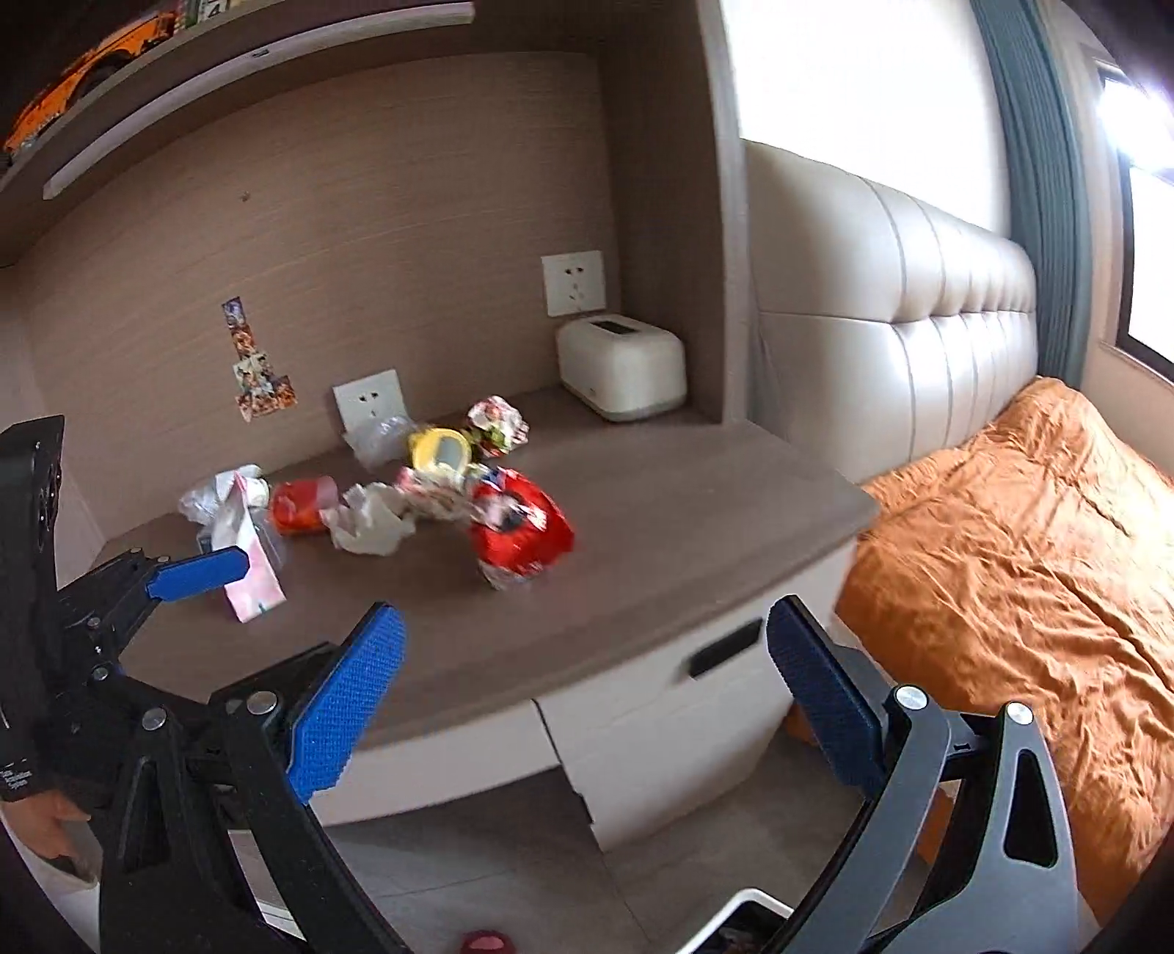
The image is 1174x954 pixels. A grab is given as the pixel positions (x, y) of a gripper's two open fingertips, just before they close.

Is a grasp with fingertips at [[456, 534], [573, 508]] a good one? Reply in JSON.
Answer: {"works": true}

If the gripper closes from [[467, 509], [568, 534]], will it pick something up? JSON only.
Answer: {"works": false, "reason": "slips"}

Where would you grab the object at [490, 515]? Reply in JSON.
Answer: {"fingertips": [[448, 534], [568, 495]]}

